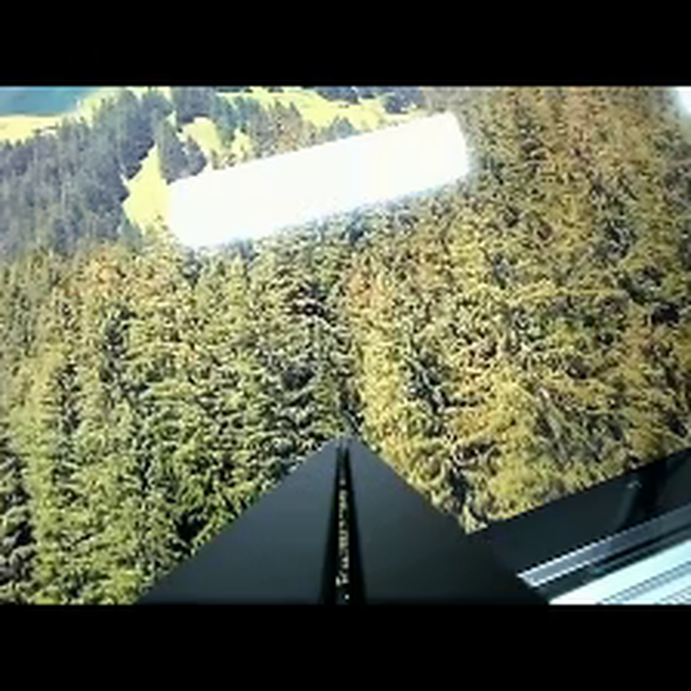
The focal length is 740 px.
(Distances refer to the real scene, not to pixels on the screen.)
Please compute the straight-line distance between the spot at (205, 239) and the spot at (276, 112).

113 mm.

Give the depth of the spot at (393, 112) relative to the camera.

549 mm.

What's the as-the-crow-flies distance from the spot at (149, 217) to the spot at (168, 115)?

79 mm.

